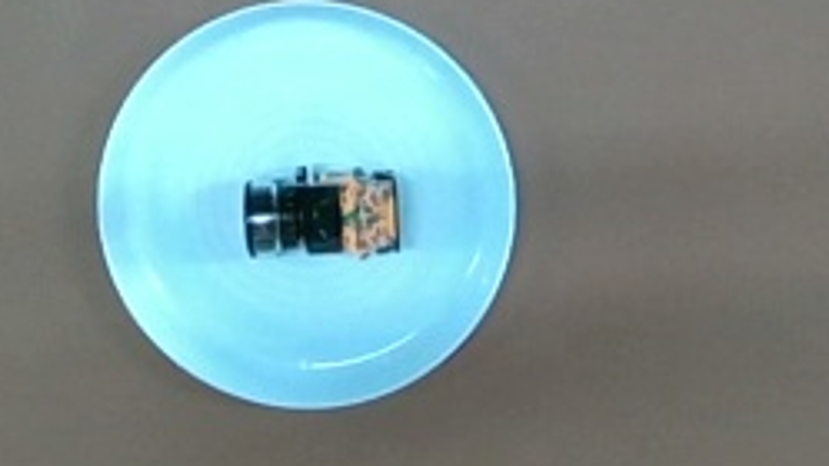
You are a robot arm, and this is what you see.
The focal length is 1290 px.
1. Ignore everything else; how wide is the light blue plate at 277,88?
0.185m
